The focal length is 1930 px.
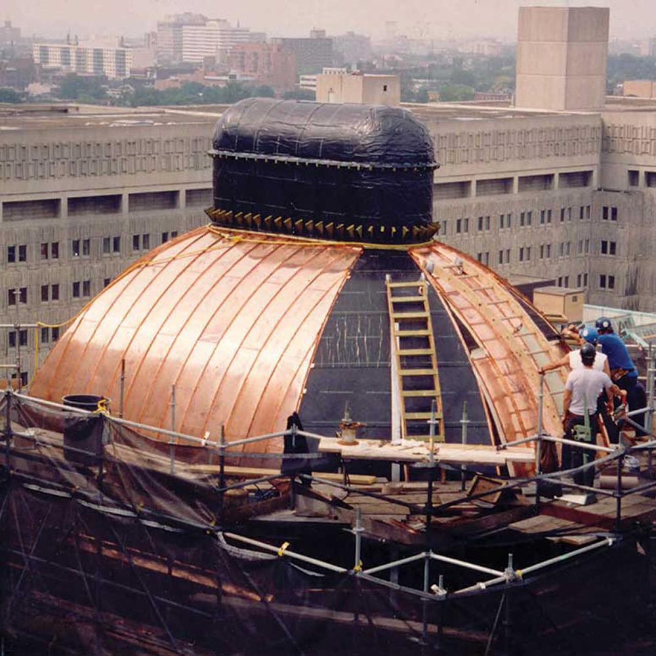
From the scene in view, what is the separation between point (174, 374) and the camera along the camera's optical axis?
39.3 meters

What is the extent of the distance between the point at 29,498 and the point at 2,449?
1.10 metres

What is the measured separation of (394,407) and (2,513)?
25.4 ft

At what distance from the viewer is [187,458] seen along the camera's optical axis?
35594mm

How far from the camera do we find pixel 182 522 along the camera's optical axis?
33.4 meters

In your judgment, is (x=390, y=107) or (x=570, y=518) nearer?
(x=570, y=518)

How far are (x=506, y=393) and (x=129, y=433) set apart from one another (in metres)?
7.49

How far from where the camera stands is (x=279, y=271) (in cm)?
4022

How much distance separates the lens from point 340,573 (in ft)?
103

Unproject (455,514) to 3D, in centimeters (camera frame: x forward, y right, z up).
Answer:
(3231, 214, -313)

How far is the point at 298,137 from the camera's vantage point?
4091cm

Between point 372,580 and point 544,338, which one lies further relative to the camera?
point 544,338

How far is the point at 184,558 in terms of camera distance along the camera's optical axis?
33.7 meters

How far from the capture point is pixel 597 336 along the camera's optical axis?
36.6 meters

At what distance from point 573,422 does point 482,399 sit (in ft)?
10.8

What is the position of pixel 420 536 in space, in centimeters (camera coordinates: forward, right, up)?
(3167, 153, -343)

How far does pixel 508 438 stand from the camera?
1457 inches

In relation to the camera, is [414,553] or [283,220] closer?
[414,553]

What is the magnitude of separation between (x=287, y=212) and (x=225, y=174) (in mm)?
2073

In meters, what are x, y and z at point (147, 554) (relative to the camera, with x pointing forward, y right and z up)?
(34.31, -3.22, -4.03)

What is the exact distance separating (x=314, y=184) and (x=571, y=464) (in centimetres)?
957
